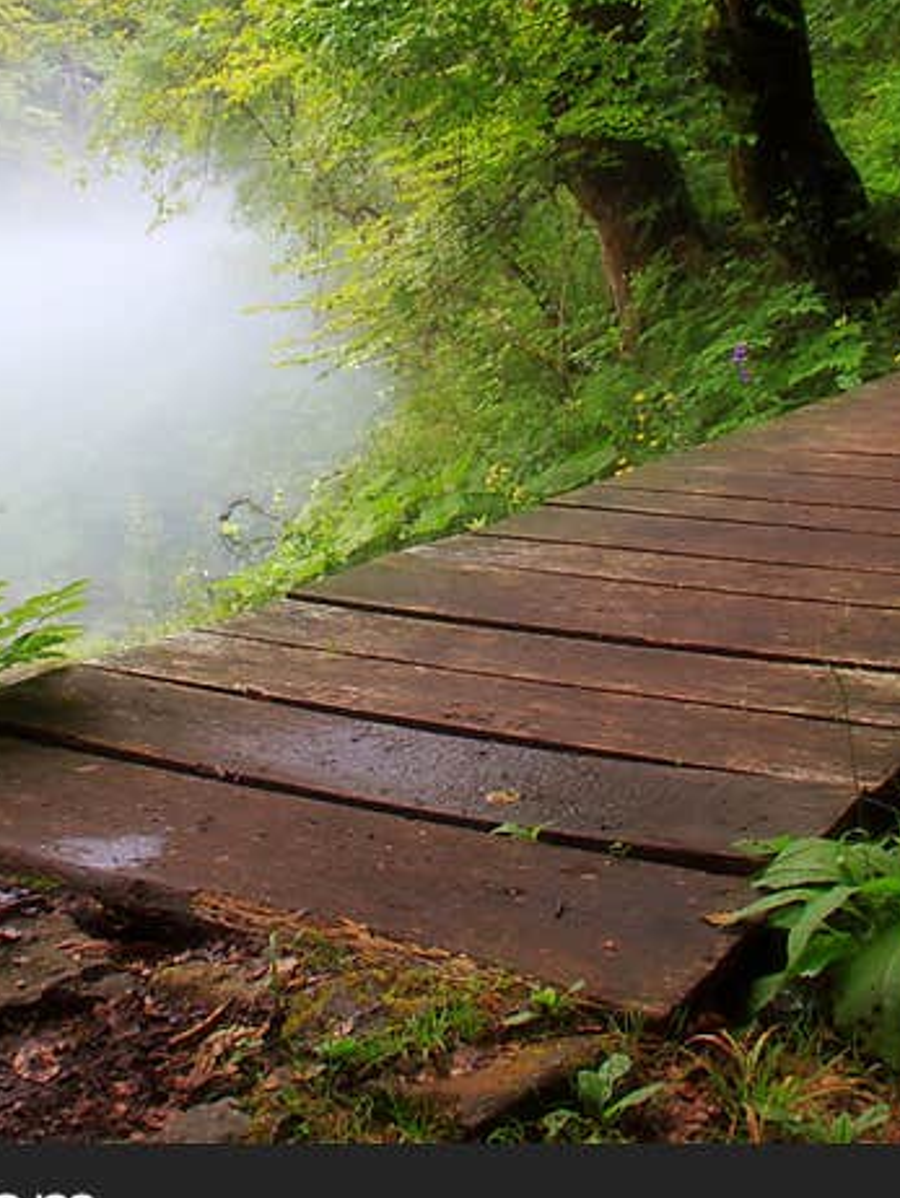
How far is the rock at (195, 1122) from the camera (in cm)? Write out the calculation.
Opposite edges: (147, 1136), (254, 1136)
Real span ≈ 10.0 cm
Apparent span = 254 − 147 = 107 px
Focal length ≈ 1350 px
Distance = focal length × real span ÷ apparent span = 1350 × 10.0 ÷ 107 = 126.2 cm
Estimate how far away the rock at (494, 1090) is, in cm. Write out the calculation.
Opposite edges: (418, 1110), (611, 1039)
Real span ≈ 19.9 cm
Apparent span = √((611 − 418)² + (1110 − 1039)²) = 206 px
Distance = focal length × real span ÷ apparent span = 1350 × 19.9 ÷ 206 = 130.4 cm
